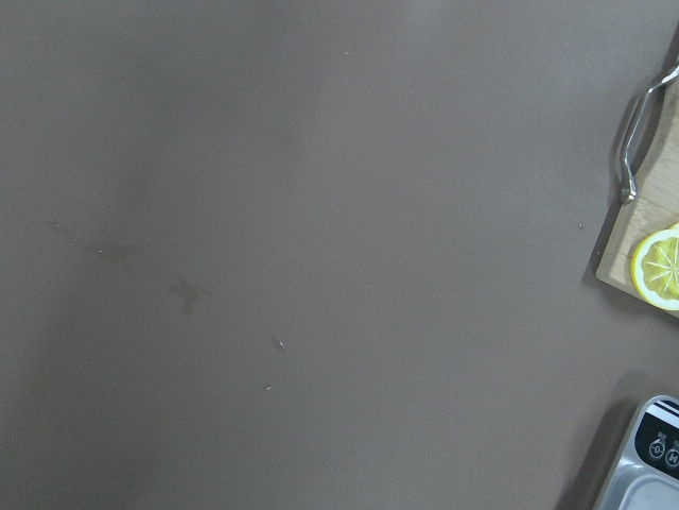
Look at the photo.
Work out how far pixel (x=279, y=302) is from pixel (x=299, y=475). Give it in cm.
11.9 cm
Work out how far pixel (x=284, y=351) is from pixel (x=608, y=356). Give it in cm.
24.2 cm
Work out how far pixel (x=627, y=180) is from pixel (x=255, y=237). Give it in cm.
28.1 cm
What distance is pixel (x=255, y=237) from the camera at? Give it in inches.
13.4 in
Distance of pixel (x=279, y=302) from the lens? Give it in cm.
34.0 cm
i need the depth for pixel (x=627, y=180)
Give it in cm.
37.1 cm
